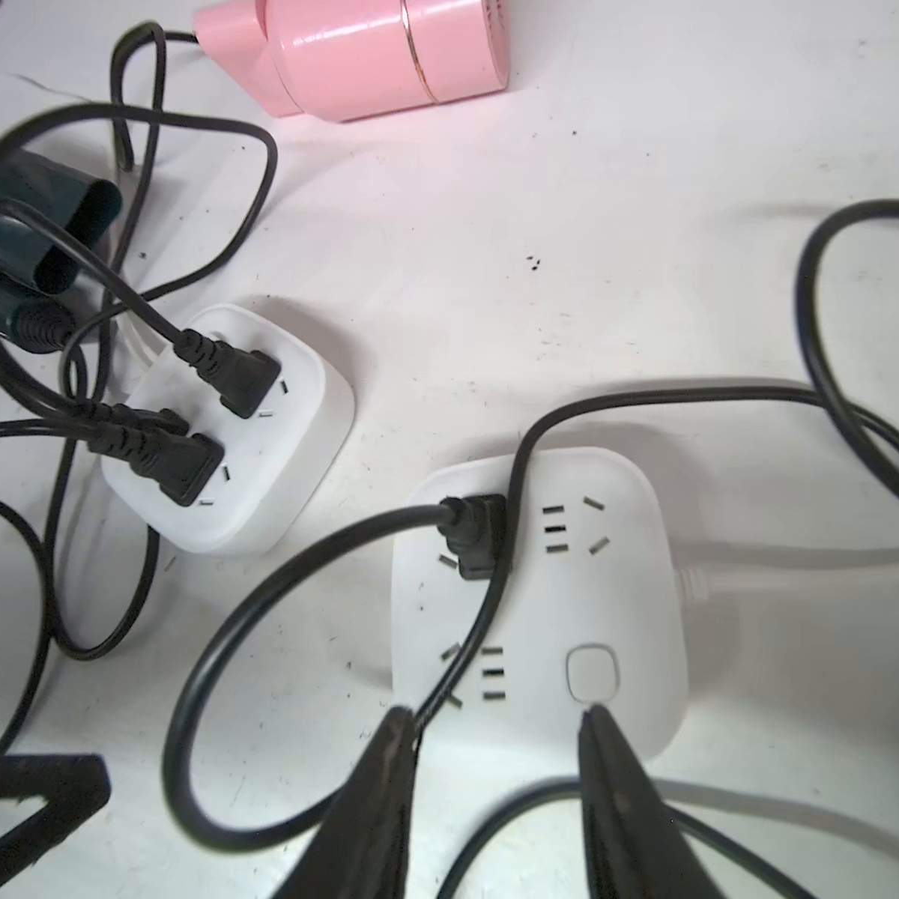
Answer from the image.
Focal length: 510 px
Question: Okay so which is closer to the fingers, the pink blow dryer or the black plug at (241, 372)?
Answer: the black plug

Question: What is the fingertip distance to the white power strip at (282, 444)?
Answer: 15.4 cm

